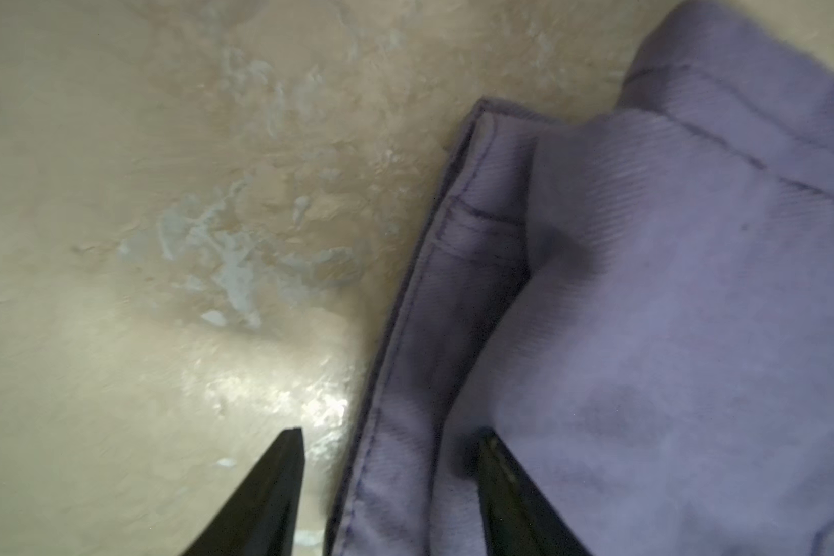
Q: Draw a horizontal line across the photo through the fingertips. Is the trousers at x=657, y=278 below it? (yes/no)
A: No
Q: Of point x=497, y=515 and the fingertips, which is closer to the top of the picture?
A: The fingertips
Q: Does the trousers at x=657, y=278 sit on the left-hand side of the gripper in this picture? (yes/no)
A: No
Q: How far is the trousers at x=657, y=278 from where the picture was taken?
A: 8.6 centimeters
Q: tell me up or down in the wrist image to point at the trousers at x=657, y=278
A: Up
